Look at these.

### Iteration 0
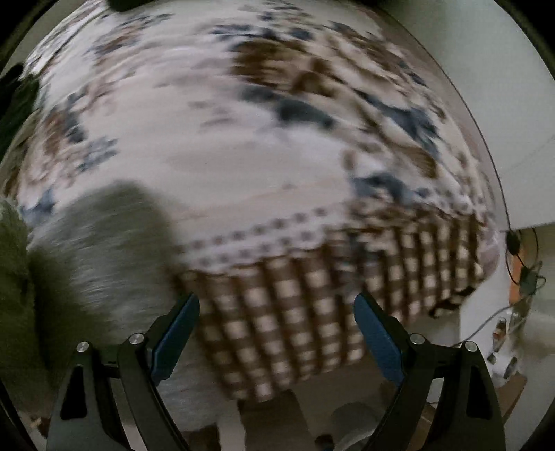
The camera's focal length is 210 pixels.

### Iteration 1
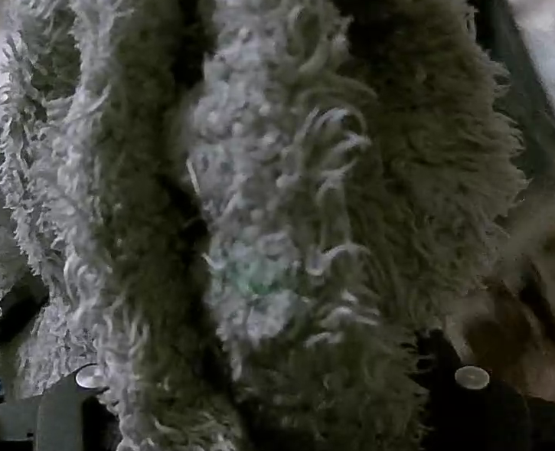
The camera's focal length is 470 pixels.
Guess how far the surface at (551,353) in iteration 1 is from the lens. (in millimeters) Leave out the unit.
306
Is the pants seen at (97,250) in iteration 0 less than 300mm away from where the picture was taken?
Yes
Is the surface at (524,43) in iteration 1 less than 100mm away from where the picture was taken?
No
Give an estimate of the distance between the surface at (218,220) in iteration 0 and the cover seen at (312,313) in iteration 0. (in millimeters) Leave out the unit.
123
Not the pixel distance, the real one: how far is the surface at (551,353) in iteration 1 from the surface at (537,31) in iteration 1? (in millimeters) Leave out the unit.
243
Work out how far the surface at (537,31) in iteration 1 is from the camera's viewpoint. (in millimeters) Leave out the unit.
295
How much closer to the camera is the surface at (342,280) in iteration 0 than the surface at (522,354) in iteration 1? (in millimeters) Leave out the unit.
132
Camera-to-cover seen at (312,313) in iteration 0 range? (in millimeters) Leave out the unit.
191
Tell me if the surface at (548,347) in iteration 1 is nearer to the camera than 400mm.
Yes
